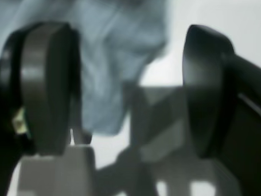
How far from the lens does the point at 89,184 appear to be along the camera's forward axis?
0.500 ft

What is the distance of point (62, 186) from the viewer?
6.01 inches

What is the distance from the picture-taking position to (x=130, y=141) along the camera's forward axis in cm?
15.1

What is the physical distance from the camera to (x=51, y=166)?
152mm

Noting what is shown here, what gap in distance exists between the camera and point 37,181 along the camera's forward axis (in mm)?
153
